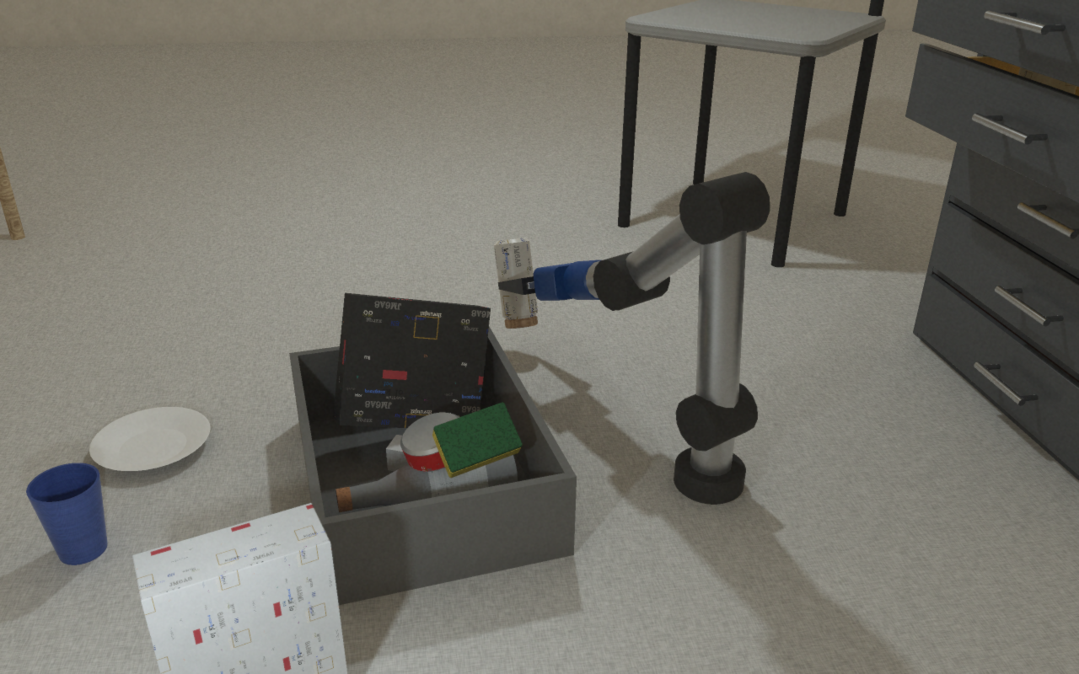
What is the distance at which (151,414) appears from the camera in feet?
4.44

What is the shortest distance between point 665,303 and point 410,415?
659 mm

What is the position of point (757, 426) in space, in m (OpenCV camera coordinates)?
(0.331, 0.136, 1.369)

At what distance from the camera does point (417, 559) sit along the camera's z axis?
1041 mm

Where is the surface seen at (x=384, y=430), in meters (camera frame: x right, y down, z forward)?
(-0.231, 0.139, 1.346)

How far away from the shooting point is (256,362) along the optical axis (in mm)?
1525

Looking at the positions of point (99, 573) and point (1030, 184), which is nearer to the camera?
point (99, 573)

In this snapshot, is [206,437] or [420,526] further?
[206,437]

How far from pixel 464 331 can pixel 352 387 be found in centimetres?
17.4

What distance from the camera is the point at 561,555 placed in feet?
3.63

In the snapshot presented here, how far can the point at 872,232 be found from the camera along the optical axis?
2.08m

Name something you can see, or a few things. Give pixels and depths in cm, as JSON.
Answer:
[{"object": "box", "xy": [408, 360], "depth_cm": 126.0}, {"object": "plate", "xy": [149, 439], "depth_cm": 131.7}]

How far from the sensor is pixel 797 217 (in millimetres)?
2162

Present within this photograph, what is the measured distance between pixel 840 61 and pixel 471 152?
2019mm

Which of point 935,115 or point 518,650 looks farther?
point 935,115

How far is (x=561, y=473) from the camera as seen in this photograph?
3.483 ft

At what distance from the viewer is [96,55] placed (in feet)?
12.41

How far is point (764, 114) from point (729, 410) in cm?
211.6
